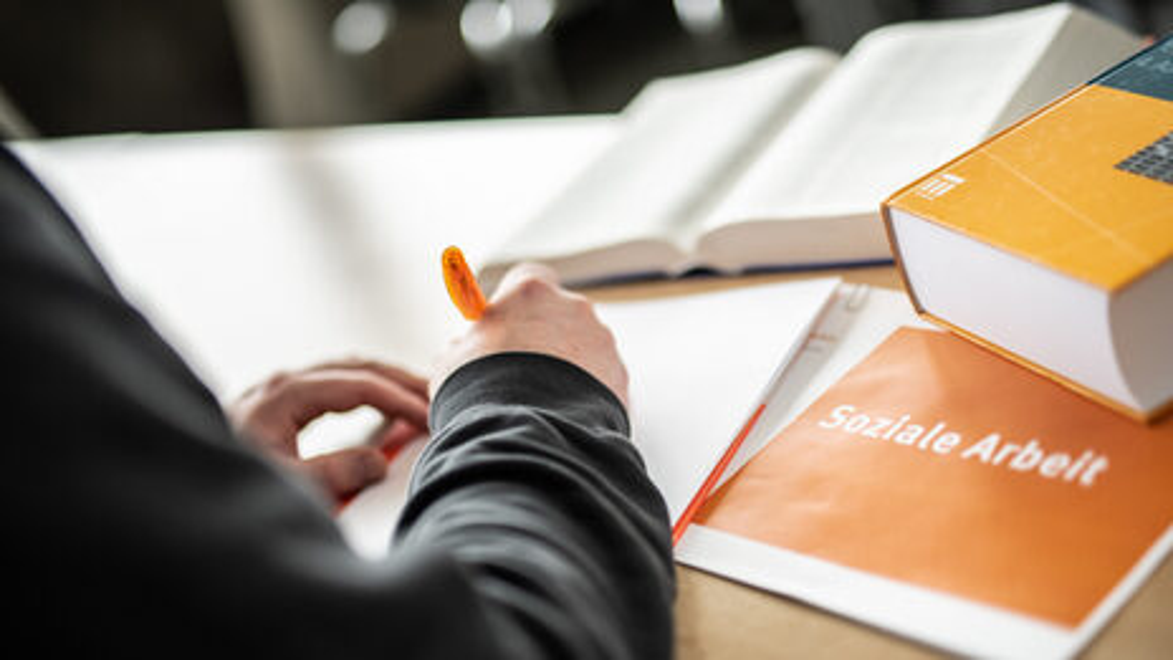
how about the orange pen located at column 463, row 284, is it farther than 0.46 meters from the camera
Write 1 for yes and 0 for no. 1
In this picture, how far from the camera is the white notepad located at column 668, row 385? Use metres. 0.924
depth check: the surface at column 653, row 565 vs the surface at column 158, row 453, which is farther surface at column 653, row 565
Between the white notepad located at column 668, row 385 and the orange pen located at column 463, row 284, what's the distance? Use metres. 0.115
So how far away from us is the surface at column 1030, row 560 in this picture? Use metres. 0.745
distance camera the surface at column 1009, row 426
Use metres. 0.806
